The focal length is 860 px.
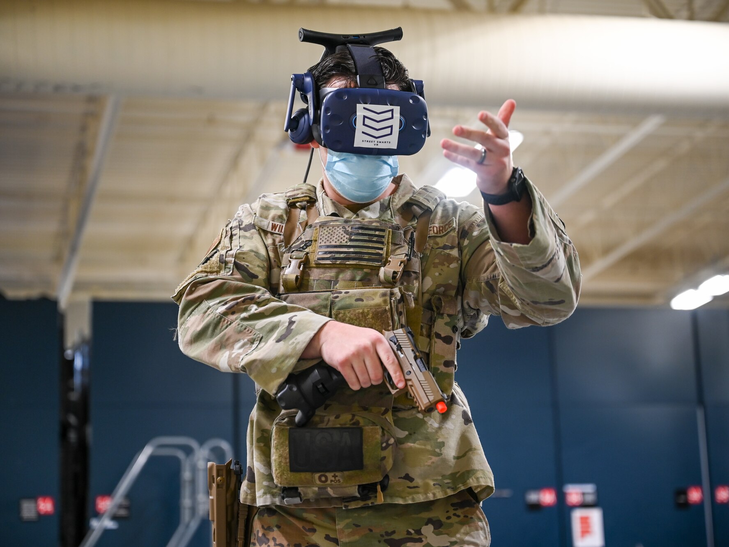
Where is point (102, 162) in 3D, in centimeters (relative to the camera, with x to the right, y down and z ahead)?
(-247, -105, 814)

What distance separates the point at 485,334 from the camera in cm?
682

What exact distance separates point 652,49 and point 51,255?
11.5 m

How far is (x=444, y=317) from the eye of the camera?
1461mm

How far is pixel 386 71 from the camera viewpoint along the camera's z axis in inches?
57.7

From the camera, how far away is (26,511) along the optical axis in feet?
19.4

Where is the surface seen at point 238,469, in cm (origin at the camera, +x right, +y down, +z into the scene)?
(-23, 35, 156)

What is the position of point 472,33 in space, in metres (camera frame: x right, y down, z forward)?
(0.63, -1.39, 4.96)

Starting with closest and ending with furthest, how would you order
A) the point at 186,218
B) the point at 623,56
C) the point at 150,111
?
the point at 623,56 < the point at 150,111 < the point at 186,218

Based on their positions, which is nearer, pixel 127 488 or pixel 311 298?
pixel 311 298

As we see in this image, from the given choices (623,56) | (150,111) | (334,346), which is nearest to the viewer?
(334,346)

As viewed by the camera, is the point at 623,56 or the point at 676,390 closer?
the point at 623,56

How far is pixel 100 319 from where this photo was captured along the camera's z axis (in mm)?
6340

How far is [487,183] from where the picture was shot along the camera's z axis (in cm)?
118

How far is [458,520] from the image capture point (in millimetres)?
1371

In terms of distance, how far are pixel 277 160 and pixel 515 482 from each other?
185 inches

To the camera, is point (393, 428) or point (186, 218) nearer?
point (393, 428)

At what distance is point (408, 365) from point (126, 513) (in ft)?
17.8

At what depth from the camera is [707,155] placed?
11270 mm

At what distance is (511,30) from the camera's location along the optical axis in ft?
16.3

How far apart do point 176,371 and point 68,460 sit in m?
1.07

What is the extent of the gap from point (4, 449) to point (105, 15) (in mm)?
3182

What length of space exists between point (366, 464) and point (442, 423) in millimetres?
156
